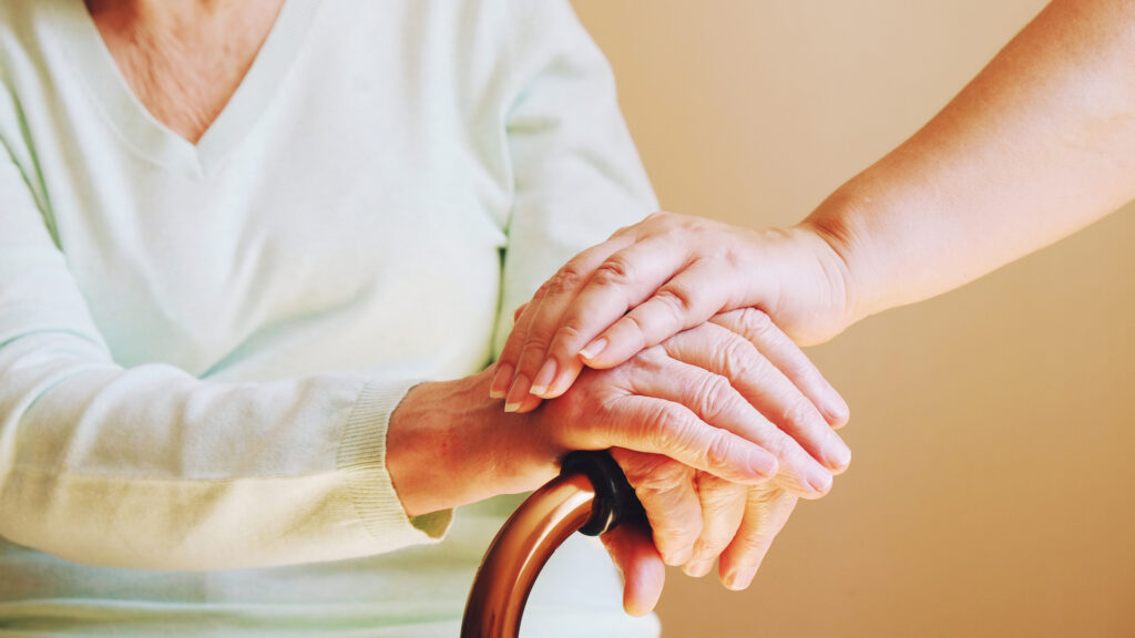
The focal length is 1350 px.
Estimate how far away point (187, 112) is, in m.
0.873
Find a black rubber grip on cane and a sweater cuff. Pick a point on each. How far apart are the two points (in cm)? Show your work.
Black rubber grip on cane: at (605, 491), depth ≈ 60.8 cm
Sweater cuff: at (376, 474), depth ≈ 69.4 cm
Difference across the image ≈ 11.6 cm
Depth difference = 69.4 - 60.8 = 8.6 cm
Total distance = √(difference across the image² + depth difference²) = √(11.6² + 8.6²) = 14.4 cm
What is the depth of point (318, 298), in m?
0.854
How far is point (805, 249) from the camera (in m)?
0.737
